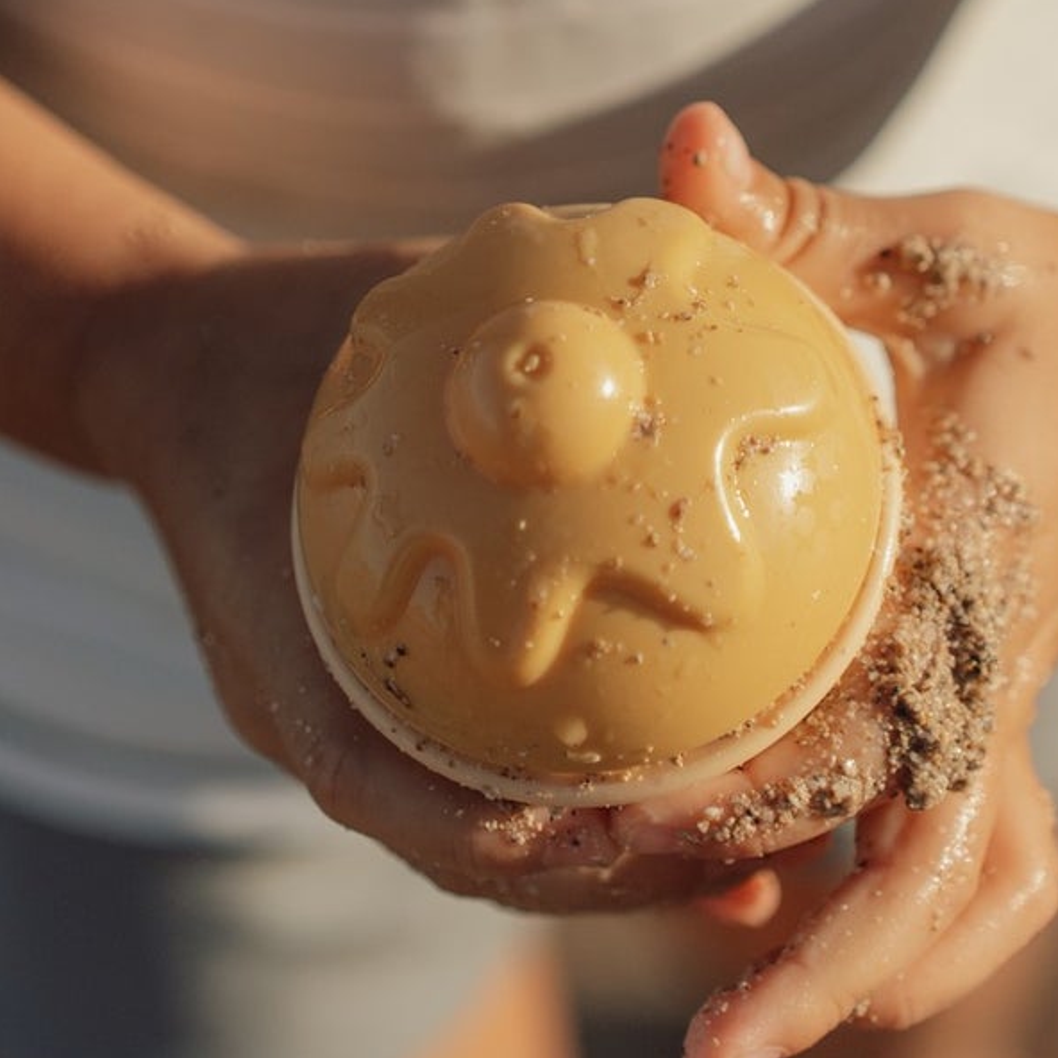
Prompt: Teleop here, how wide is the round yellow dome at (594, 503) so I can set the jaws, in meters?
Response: 0.070 meters

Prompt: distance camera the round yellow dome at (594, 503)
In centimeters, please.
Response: 46.9 centimeters

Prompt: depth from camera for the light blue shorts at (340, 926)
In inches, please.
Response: 27.5 inches

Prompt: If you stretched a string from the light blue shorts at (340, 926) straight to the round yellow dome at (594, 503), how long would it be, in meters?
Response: 0.250 meters

